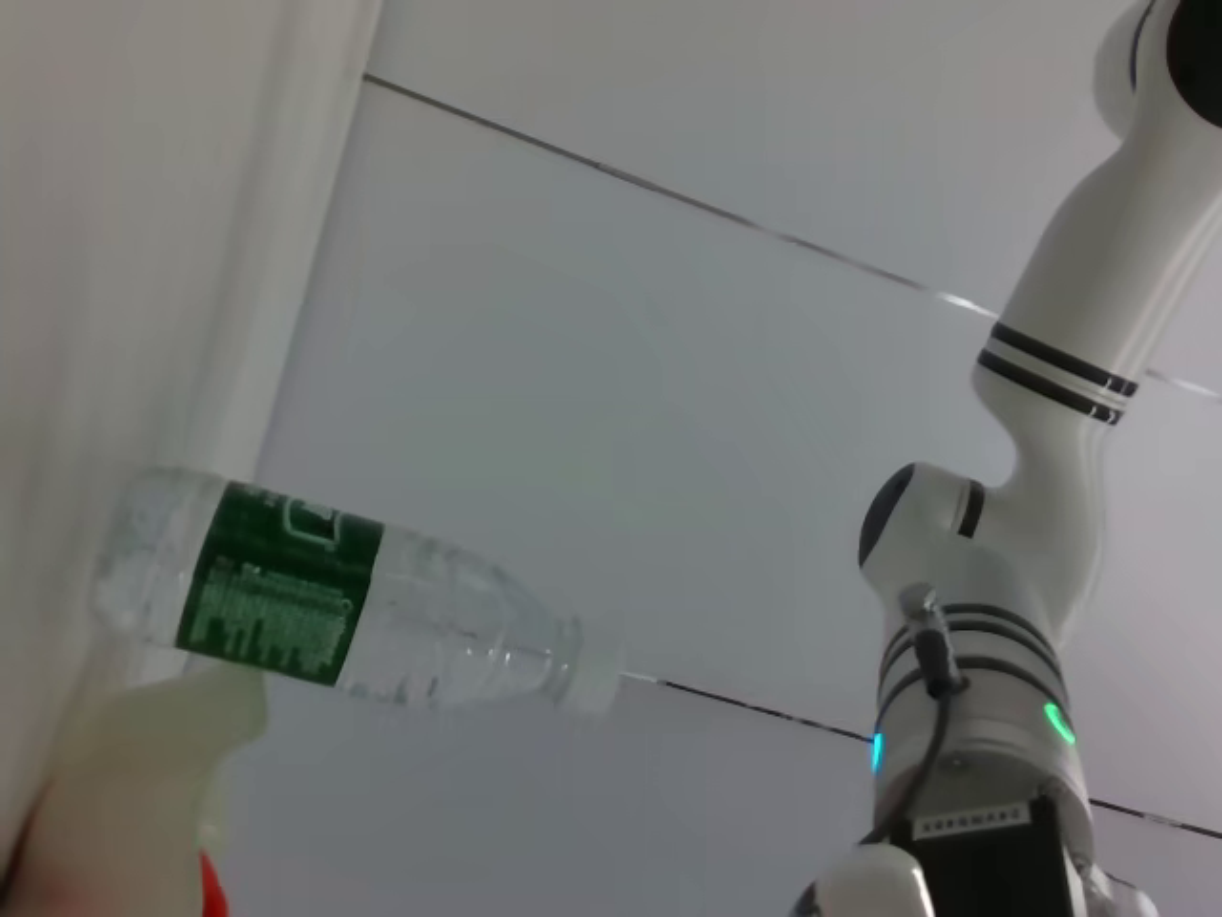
What size is the white cap along its longest edge? Answer: 33 mm end to end.
width check, the white cap vs 7 mm: is it wider
Write 1 for yes and 0 for no. Answer: 1
How wide must the gripper open to fit around the bottle seen at (249, 574)? Answer: About 56 mm.
What's the biggest dimension of the bottle seen at (249, 574)? Answer: Around 174 mm, longest side.
If I drew a straight line from the bottle seen at (249, 574) to the white cap seen at (587, 696), how long would it be? Answer: ~124 mm
